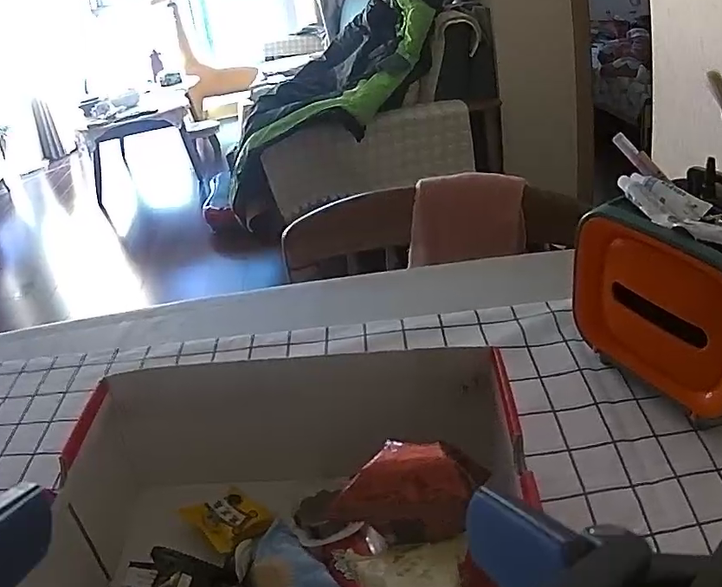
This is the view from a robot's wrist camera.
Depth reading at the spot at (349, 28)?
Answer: 2.25 m
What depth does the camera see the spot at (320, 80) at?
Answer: 2.17 m
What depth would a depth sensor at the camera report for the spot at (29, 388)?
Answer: 0.61 m
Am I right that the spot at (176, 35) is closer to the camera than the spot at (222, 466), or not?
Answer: no
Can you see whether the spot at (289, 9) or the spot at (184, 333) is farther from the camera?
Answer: the spot at (289, 9)
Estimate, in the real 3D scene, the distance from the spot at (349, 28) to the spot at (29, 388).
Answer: 1.99 m
